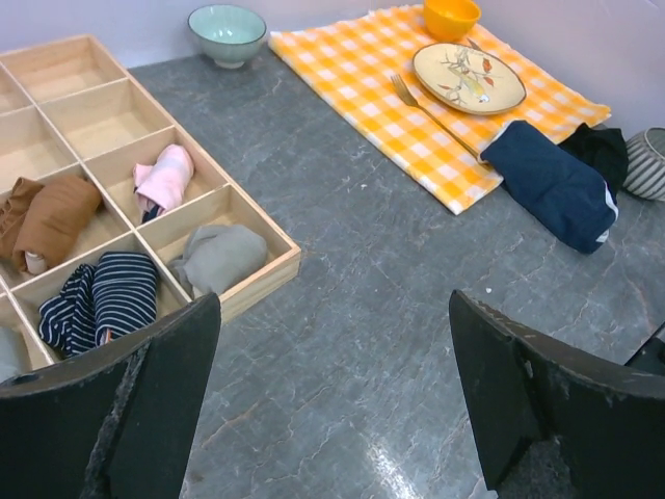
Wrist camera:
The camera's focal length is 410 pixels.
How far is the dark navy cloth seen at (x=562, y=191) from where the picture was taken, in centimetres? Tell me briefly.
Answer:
In camera coordinates, the dark navy cloth seen at (x=562, y=191) has a depth of 55.7 cm.
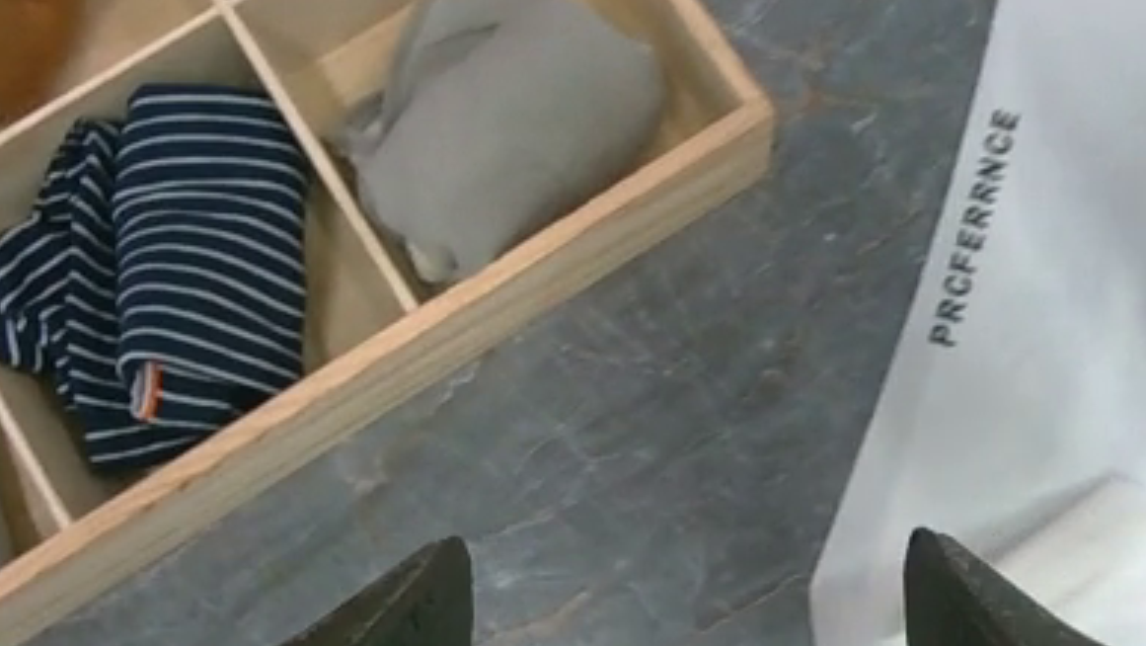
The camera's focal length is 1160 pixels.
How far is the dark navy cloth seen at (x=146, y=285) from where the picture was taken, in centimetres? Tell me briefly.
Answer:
In camera coordinates, the dark navy cloth seen at (x=146, y=285) has a depth of 30.3 cm.
